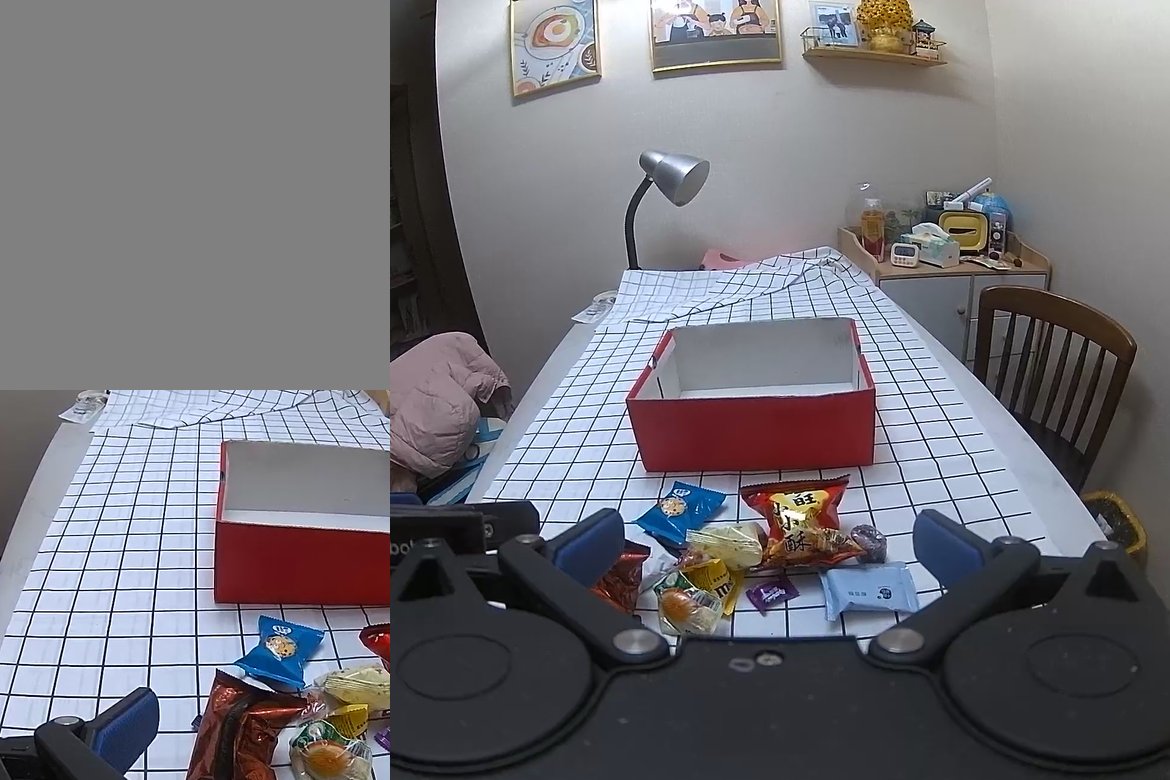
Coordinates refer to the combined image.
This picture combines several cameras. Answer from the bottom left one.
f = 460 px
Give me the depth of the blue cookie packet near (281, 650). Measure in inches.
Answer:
16.3 in
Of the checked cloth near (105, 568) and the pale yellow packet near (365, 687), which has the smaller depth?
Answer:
The pale yellow packet
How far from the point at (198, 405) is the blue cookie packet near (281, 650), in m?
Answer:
0.798 m
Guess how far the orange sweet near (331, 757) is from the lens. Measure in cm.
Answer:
32.7 cm
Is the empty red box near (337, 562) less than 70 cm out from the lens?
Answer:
Yes
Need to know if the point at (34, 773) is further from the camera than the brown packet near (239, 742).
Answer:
No
